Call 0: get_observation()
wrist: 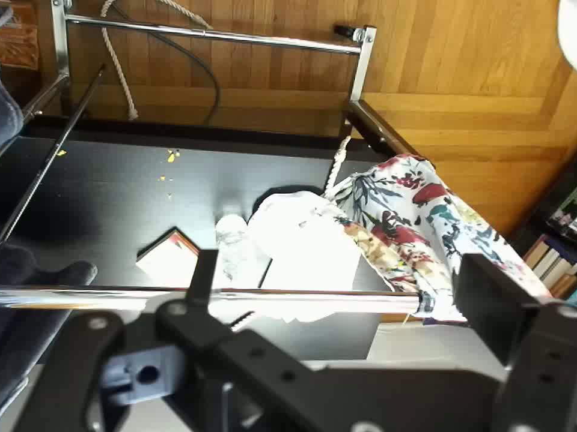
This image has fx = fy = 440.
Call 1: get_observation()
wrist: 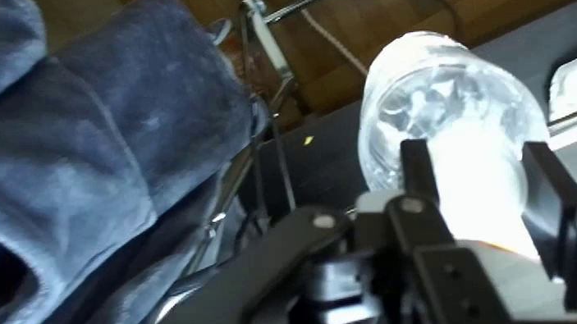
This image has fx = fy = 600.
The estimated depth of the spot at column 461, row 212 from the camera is 16.2 centimetres.
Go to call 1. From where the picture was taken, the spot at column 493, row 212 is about 16.0 centimetres away.
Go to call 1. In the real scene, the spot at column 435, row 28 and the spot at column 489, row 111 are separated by 112.7 centimetres, point to point.
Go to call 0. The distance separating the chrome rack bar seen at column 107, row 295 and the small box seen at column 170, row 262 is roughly 47.5 centimetres.
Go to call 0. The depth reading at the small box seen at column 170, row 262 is 87.2 centimetres.
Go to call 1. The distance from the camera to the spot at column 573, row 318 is 9.6 centimetres.
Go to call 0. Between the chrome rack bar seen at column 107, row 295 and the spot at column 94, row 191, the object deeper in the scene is the spot at column 94, row 191.
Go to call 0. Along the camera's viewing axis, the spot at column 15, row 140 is 70.3 centimetres out.
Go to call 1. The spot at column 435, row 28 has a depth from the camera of 124.9 centimetres.
